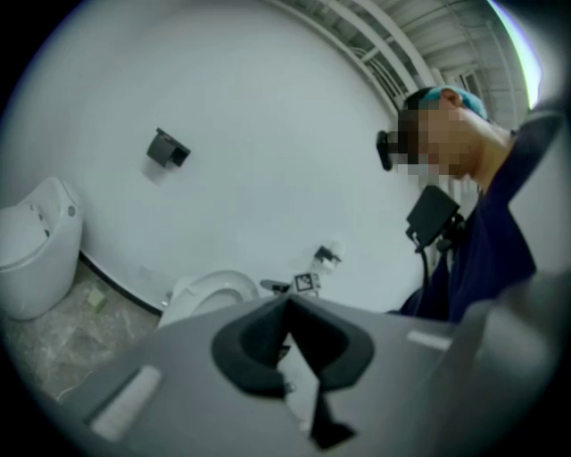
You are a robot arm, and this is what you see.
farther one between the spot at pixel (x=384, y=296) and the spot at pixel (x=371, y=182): The spot at pixel (x=384, y=296).
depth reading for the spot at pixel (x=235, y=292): 0.467 meters.
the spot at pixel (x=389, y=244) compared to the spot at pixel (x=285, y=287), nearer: The spot at pixel (x=285, y=287).
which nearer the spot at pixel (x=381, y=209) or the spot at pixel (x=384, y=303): The spot at pixel (x=381, y=209).
